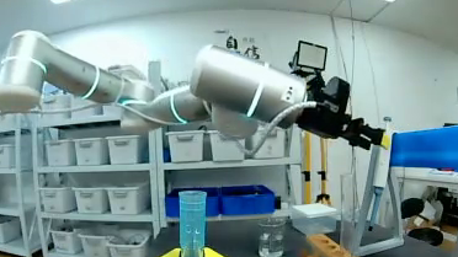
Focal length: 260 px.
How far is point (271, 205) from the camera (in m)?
1.908
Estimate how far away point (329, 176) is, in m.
2.438
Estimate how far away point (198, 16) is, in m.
2.579
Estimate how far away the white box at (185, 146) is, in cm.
200.1
